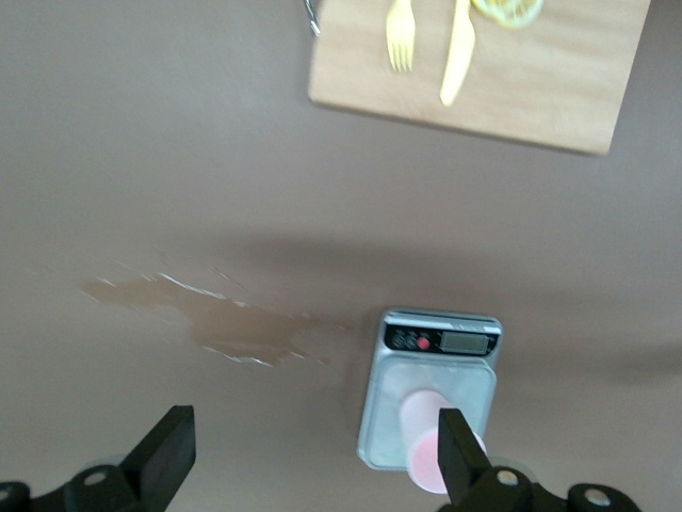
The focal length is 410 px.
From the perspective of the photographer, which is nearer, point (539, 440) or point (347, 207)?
point (347, 207)

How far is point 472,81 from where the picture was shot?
1.355 ft

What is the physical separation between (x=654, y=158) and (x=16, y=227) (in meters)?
0.690

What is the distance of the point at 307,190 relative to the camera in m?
0.433

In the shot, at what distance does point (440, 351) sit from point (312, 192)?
23.2cm

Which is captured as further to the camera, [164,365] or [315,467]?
[315,467]

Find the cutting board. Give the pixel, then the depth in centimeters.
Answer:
(480, 75), 41.2 centimeters

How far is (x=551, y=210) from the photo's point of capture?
1.544ft

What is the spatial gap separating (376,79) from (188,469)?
1.220 feet

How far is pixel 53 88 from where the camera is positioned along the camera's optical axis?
0.381 meters

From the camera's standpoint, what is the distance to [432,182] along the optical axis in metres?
0.446

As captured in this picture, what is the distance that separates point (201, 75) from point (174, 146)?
73 mm

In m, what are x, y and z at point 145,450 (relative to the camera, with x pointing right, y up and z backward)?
(-0.057, -0.055, -0.118)

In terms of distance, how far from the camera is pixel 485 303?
19.27 inches

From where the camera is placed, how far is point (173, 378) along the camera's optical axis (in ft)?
1.530

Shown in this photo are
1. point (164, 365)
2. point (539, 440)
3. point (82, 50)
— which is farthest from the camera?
point (539, 440)

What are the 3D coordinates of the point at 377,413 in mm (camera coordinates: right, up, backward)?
(38, -175, -473)

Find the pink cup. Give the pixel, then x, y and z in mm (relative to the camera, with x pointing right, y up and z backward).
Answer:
(423,446), at (76, -179, -396)

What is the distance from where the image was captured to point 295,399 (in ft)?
1.613
